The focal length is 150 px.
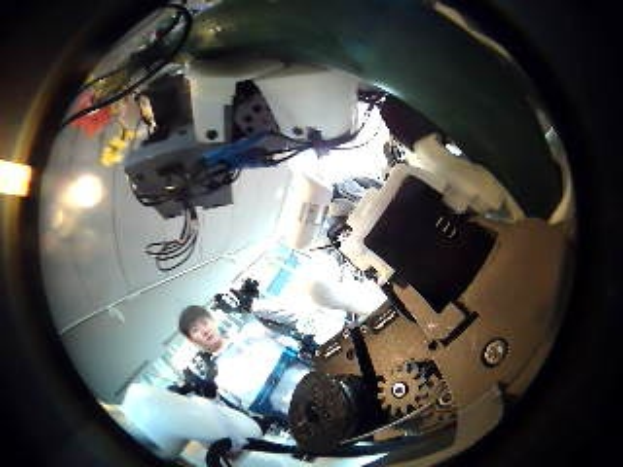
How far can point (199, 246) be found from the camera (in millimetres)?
1539

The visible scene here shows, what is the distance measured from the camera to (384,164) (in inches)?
156.85

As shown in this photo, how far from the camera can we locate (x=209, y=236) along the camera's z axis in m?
1.636

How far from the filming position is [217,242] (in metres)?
1.789

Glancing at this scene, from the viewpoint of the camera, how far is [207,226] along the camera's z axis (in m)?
1.559

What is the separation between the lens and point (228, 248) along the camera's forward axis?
203.7 centimetres
